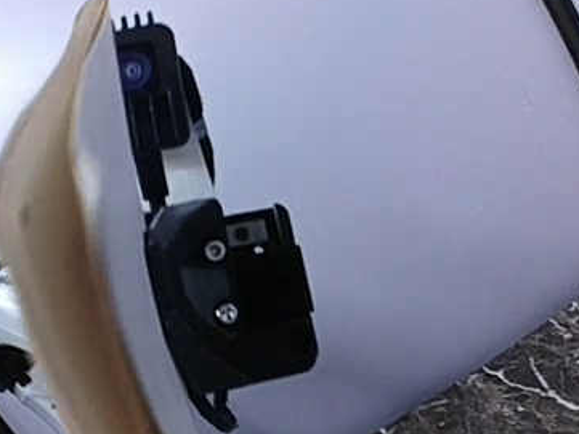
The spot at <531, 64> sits 71.4 cm from the camera.
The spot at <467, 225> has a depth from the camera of 72.3 cm.
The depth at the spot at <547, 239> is 74.0 cm.
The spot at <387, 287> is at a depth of 71.8 cm.
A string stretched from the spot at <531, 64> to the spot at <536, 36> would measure 4.6 cm.
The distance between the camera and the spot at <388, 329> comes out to 72.4 cm.
